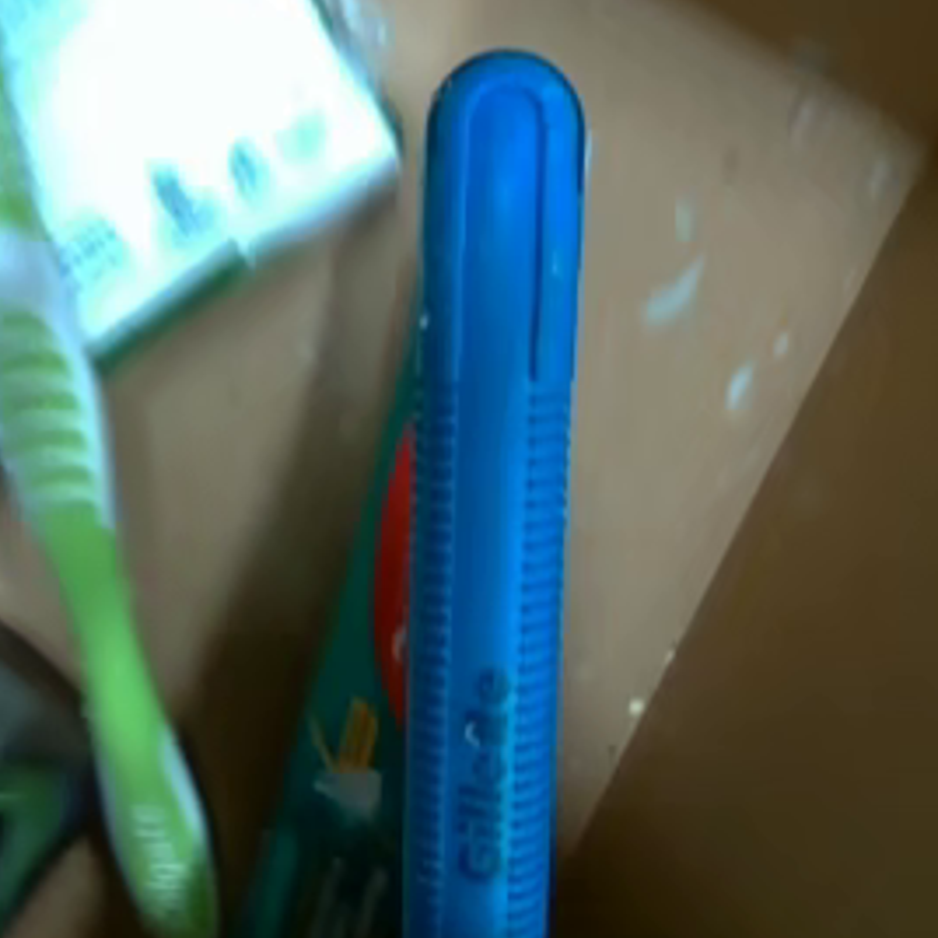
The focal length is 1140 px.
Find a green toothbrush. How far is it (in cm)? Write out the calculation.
Pixel: (43, 393)
Edges: (10, 471), (105, 447)
Apparent size = √((105 − 10)² + (471 − 447)²) = 98 px
True size ≈ 1.2 cm
Depth = focal length × true size ÷ apparent size = 1140 × 1.2 ÷ 98 = 14.0 cm
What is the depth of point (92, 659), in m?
0.148
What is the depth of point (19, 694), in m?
0.162
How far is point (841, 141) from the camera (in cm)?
17.4
